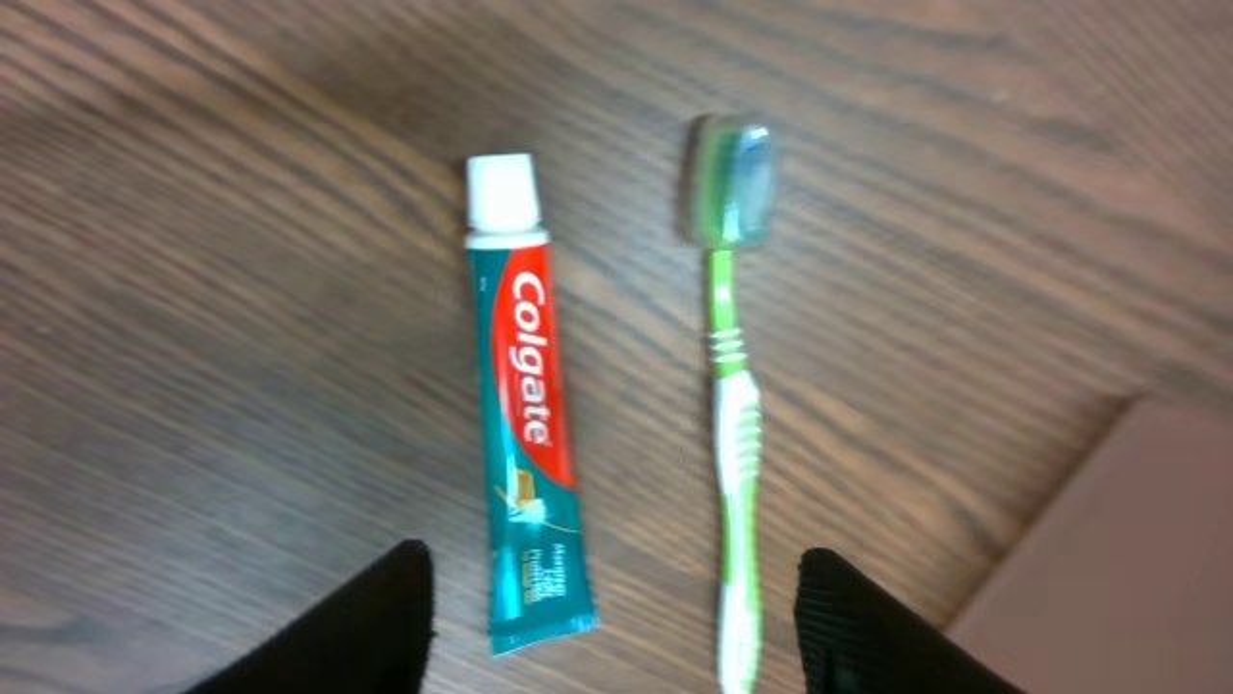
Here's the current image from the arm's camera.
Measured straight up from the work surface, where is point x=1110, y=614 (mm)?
Its height is 40 mm.

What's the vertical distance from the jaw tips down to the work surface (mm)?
I'd estimate 96 mm.

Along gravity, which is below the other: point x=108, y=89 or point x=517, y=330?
It's point x=108, y=89.

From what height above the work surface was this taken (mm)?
The camera is at 181 mm.

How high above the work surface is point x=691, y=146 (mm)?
Its height is 0 mm.

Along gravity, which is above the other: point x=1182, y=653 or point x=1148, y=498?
It's point x=1182, y=653.

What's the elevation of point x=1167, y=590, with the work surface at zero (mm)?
Its height is 47 mm.

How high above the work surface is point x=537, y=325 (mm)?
It's 23 mm up.

